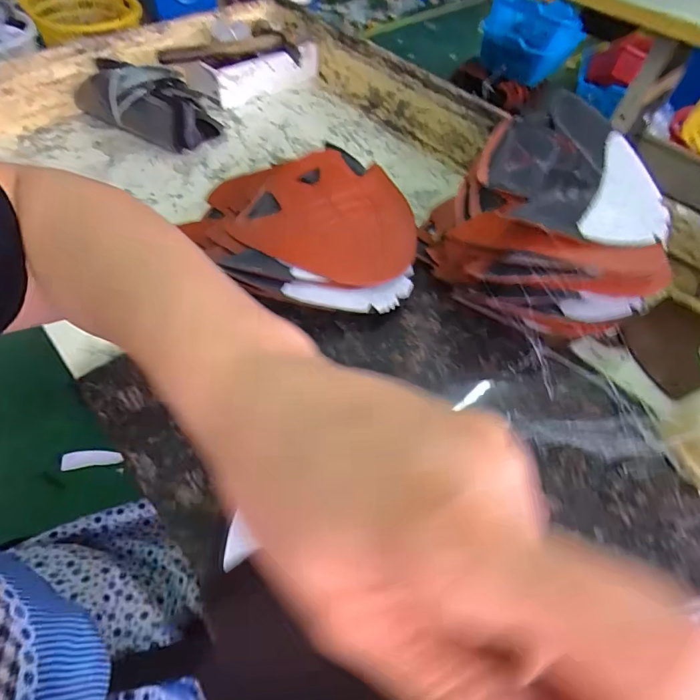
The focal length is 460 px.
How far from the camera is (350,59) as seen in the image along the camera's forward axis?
0.676m

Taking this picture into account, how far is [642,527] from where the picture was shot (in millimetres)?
330

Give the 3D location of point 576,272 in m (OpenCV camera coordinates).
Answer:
(0.183, -0.063, 0.369)

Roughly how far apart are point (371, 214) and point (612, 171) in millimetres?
228

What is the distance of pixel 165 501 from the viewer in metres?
0.323

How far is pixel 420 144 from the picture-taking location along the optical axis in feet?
2.166

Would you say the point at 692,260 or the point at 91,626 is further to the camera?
the point at 692,260

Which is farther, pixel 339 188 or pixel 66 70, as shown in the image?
pixel 66 70

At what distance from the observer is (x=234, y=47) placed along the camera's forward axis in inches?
25.35

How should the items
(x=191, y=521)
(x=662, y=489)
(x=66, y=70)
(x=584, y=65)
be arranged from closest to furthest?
(x=191, y=521) < (x=662, y=489) < (x=66, y=70) < (x=584, y=65)

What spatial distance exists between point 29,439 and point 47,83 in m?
0.945

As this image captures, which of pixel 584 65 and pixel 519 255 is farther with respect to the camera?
pixel 584 65

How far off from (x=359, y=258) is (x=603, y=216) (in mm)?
232

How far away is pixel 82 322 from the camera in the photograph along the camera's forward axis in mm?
245

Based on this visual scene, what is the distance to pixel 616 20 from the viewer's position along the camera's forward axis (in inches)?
46.14

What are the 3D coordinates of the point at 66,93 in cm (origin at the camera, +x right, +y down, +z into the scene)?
(-38.2, -34.5, 61.3)

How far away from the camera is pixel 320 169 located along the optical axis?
48.2 centimetres

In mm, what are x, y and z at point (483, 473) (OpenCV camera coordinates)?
(31, 28, 104)

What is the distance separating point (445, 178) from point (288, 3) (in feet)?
1.270

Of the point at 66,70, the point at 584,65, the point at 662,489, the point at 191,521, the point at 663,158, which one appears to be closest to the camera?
the point at 191,521

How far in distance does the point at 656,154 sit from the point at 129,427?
1697mm

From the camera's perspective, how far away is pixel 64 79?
24.17 inches

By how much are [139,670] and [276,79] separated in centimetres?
72.7
